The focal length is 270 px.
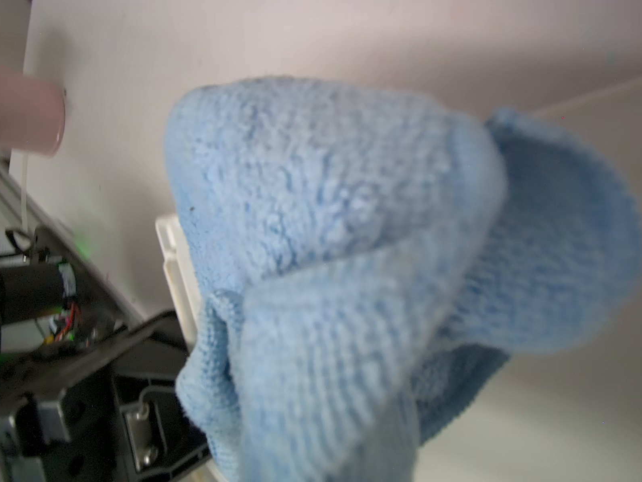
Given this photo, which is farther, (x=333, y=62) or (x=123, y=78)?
(x=123, y=78)

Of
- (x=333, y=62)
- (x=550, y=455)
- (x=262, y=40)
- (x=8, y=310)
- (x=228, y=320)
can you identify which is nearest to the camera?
(x=228, y=320)

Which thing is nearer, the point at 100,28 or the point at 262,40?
the point at 262,40

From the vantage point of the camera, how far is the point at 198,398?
78mm

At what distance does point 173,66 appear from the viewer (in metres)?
0.24

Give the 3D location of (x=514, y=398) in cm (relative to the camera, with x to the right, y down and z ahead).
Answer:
(9.9, 7.6, 14.4)

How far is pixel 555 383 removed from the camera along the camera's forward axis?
0.14m

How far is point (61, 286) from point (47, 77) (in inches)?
10.41

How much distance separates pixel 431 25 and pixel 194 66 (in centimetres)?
19.0

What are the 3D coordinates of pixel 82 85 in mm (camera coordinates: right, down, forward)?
(-286, -173, 310)

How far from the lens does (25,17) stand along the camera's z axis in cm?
39.8

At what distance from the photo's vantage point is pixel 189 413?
8.1cm

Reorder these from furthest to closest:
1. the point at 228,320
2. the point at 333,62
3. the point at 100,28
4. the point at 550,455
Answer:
the point at 100,28, the point at 333,62, the point at 550,455, the point at 228,320

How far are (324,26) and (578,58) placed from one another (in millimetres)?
138

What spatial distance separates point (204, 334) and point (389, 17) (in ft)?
0.61

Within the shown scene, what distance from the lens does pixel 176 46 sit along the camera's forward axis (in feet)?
0.78

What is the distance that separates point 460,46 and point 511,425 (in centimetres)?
18.9

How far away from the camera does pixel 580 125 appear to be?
129mm

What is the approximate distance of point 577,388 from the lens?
0.13 meters

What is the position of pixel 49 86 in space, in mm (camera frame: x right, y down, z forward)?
(-333, -176, 316)

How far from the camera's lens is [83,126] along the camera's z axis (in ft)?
1.02

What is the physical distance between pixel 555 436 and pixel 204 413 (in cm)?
16.6

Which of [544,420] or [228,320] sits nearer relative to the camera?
[228,320]
